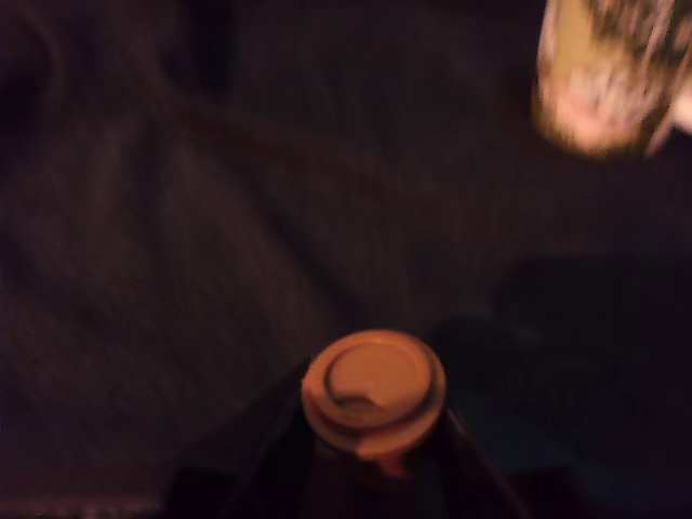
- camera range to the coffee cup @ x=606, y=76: 0.212 metres
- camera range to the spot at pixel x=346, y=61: 0.314 metres
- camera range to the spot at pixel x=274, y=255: 0.210 metres
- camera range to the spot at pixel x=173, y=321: 0.191 metres
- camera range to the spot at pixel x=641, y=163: 0.235 metres
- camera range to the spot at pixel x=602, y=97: 0.218 metres
